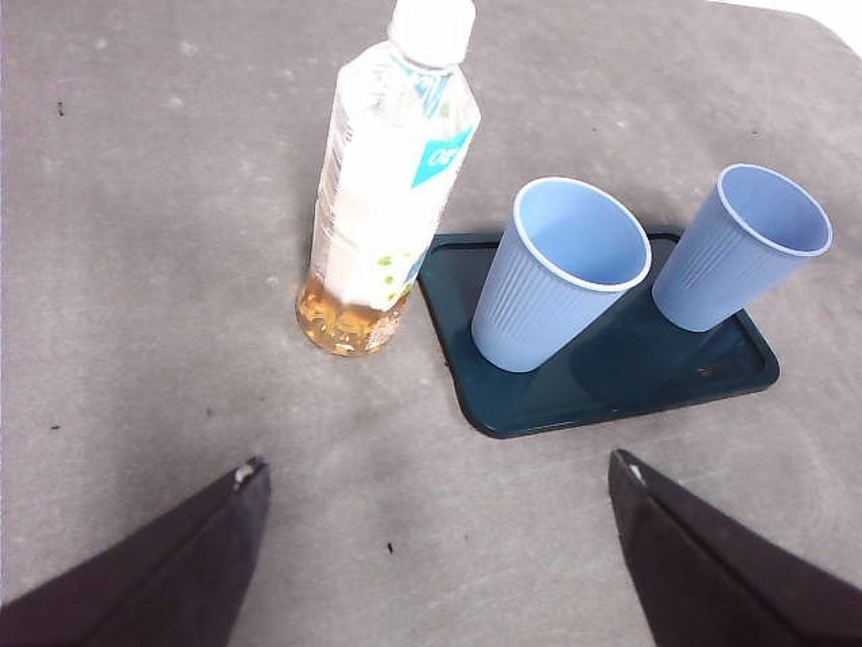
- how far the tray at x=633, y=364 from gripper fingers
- Something like 34.2cm.
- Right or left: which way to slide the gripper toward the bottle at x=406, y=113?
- Left!
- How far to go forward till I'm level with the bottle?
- The bottle is 15.7cm ahead.
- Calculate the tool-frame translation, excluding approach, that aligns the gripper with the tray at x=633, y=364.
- Shift 13.6cm to the right and 10.9cm down.
